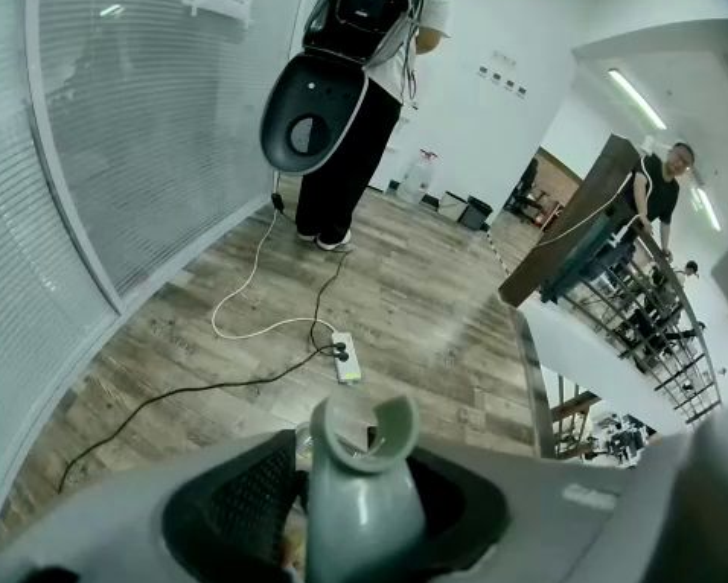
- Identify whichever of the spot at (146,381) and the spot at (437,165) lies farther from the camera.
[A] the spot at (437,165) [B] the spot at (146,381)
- A
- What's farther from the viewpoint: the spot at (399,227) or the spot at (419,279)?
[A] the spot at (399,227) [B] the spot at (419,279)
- A
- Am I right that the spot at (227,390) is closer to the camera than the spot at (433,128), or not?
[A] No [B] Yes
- B
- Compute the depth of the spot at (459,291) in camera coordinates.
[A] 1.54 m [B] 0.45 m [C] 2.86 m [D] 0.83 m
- A
